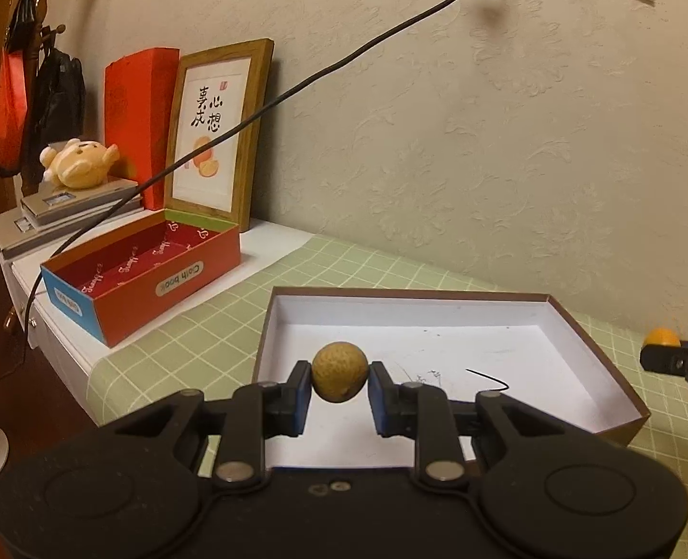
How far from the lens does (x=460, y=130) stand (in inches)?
17.90

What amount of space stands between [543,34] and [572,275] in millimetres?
348

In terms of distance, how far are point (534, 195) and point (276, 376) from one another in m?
0.407

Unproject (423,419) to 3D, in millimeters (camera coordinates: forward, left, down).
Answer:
(82, -20, 35)

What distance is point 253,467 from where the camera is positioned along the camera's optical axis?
0.200 ft

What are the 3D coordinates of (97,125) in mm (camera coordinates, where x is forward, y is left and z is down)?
(894, 815, -517)

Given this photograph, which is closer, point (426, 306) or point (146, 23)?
point (426, 306)

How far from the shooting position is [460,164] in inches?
18.67

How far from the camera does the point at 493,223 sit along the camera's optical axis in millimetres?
482

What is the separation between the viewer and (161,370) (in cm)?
29.0

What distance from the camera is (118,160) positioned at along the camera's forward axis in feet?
2.319

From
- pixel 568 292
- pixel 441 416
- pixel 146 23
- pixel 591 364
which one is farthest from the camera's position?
pixel 146 23

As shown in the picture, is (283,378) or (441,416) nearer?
(441,416)

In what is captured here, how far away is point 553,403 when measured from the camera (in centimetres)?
28.3

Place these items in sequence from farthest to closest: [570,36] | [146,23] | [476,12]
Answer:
[146,23], [476,12], [570,36]

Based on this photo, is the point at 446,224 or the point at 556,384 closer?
the point at 556,384

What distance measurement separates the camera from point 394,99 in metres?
0.481

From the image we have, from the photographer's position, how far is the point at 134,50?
2.299 feet

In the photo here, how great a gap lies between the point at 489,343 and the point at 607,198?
10.73 inches

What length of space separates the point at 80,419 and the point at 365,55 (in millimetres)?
1170

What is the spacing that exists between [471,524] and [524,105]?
19.62 inches

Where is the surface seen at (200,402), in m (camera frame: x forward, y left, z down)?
(0.088, 0.039, 0.034)

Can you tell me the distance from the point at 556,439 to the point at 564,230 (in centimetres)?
46.5
